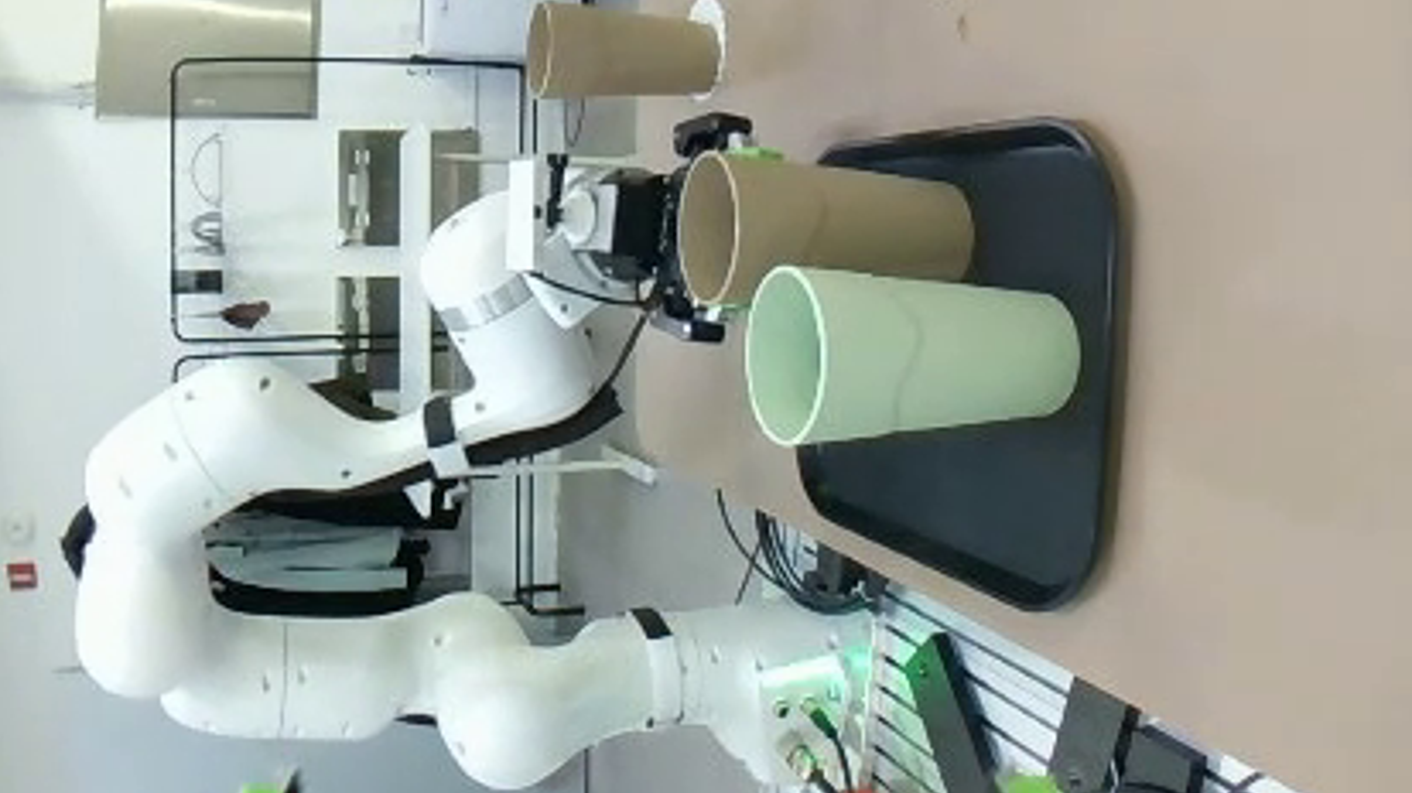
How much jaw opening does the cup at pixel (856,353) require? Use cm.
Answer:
7.2 cm
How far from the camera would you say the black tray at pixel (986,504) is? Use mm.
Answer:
692 mm
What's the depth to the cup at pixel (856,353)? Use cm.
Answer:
55.0 cm
